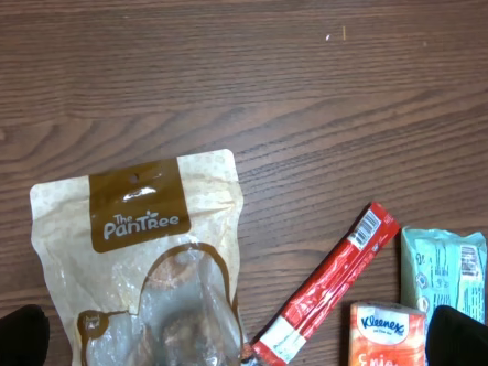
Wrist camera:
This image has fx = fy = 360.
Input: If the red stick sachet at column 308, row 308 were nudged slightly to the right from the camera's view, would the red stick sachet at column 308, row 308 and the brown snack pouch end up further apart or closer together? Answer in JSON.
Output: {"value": "further apart"}
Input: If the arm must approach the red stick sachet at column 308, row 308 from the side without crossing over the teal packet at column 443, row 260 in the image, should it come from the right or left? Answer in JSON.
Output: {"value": "left"}
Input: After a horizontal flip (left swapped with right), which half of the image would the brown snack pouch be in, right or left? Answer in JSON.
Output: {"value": "right"}
